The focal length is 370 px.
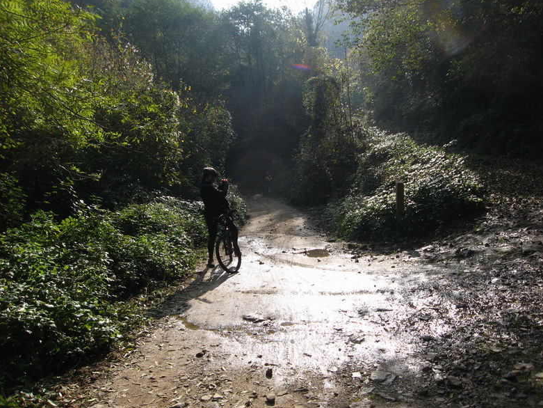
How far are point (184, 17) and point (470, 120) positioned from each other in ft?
97.0

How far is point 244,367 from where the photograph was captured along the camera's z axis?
3507mm

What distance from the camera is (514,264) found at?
5.36 m

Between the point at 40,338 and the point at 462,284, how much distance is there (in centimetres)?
502

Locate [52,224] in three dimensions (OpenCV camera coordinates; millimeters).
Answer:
(-3412, 319, 5720)

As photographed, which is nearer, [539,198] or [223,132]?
[539,198]

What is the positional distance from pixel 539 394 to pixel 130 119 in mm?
7843

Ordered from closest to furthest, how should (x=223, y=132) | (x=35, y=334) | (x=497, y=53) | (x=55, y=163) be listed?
(x=35, y=334)
(x=55, y=163)
(x=497, y=53)
(x=223, y=132)

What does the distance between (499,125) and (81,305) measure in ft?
52.6

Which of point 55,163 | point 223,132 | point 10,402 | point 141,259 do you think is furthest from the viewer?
point 223,132

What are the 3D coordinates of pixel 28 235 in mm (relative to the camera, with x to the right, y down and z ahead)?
(-3549, 462, 5373)

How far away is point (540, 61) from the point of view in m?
12.6

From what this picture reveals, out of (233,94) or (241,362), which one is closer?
(241,362)

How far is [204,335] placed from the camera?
431cm

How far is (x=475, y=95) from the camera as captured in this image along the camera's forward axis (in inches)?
689

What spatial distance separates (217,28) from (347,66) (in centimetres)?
2355

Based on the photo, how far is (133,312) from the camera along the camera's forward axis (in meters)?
5.03

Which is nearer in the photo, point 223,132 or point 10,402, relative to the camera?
point 10,402

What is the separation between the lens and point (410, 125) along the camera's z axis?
22.4 metres

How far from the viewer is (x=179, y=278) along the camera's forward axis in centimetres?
700

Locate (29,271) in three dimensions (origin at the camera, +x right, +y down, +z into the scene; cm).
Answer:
(-275, 76, 417)

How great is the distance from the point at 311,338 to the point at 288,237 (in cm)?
753

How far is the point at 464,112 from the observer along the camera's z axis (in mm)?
17713
